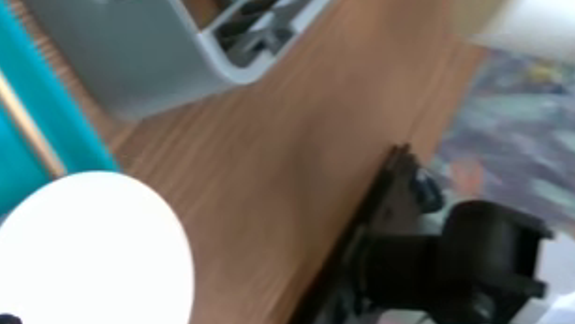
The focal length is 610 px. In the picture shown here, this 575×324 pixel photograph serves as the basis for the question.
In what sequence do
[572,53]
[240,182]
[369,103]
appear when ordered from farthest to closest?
[369,103], [240,182], [572,53]

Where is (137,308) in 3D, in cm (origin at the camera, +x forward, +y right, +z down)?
(33.5, -8.0, 7.8)

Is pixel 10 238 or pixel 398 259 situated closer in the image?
pixel 10 238

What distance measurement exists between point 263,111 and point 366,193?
0.153 m

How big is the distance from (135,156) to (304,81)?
185mm

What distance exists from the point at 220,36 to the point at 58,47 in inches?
4.57

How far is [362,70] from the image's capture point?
0.595 meters

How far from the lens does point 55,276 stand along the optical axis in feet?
1.004

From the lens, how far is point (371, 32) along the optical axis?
61.4 centimetres

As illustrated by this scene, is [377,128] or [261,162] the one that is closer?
[261,162]

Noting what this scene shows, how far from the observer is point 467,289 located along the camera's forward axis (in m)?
0.413

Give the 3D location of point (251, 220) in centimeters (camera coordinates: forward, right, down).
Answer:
(46.3, -2.6, 4.3)

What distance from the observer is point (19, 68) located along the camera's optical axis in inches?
12.90

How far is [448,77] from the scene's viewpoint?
743 mm

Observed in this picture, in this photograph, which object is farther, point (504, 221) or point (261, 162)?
point (261, 162)

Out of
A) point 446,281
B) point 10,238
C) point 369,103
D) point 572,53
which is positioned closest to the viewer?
point 572,53

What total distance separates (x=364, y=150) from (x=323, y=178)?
2.86 inches

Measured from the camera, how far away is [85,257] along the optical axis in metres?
0.320

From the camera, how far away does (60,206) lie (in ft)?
1.008

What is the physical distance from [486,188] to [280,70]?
2.169 ft

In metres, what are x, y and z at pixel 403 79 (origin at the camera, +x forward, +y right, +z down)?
(0.656, 0.127, -0.090)

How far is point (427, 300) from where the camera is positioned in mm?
439

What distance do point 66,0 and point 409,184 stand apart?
14.80 inches
